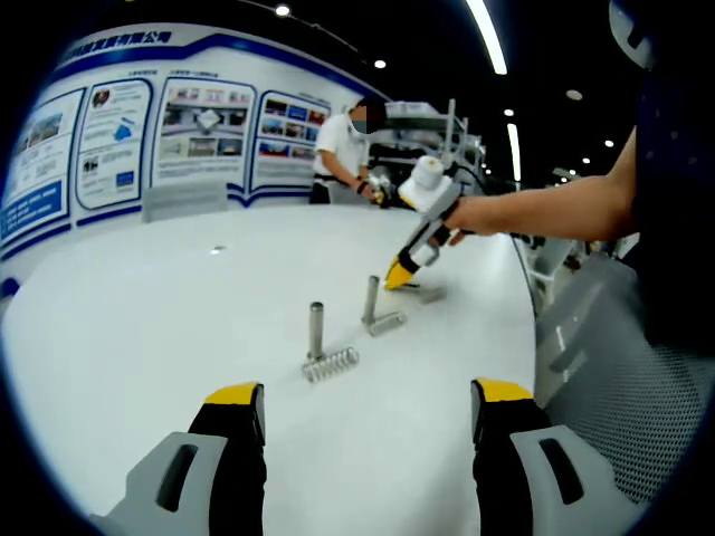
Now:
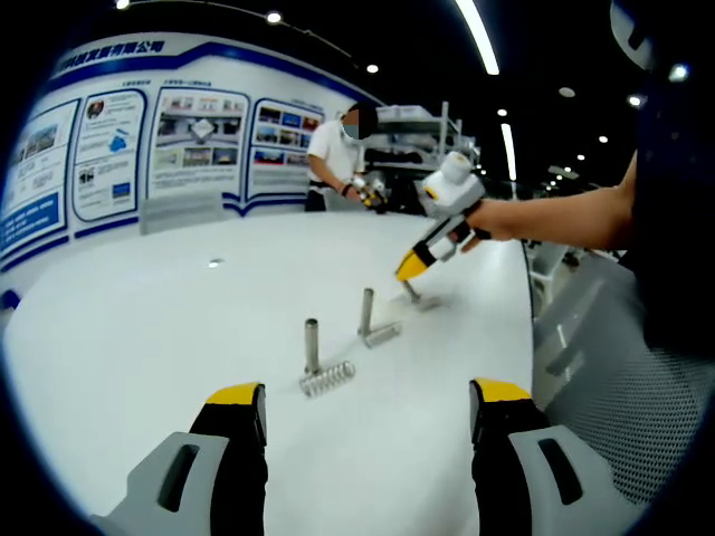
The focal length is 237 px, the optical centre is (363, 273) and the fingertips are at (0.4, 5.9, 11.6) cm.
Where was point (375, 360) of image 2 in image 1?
[379, 348]
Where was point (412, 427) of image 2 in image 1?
[415, 417]
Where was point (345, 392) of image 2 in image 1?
[348, 380]
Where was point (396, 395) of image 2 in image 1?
[399, 384]
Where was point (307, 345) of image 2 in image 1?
[311, 329]
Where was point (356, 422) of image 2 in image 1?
[359, 410]
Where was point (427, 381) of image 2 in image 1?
[430, 371]
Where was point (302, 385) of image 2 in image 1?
[304, 371]
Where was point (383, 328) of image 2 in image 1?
[387, 316]
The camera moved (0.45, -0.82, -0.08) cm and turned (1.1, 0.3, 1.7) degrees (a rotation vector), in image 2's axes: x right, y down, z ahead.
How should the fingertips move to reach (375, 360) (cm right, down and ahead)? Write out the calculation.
Same point in image 1: (379, 348)
Lens distortion: small
Corrected for the turn = (379, 348) rotated by (-1.1, -0.3, -1.7) degrees = (380, 353)
Parallax in y = 353 - 360 = -7 px, too small to triangulate
Depth: about 23.8 cm
Right of the camera: about 1.3 cm
Down from the camera: about 9.1 cm
Offset = (right, down, depth) - fingertips = (1.3, 9.1, 23.8) - (0.4, 5.9, 11.6) = (0.9, 3.2, 12.2) cm
Between the fingers? no
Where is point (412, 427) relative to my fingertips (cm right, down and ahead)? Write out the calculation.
Same point in image 1: (415, 417)
Lens distortion: too large to triangulate
Depth: about 16.0 cm
Right of the camera: about 4.0 cm
Down from the camera: about 12.4 cm
Offset = (right, down, depth) - fingertips = (4.0, 12.4, 16.0) - (0.4, 5.9, 11.6) = (3.6, 6.5, 4.4) cm
Between the fingers? no
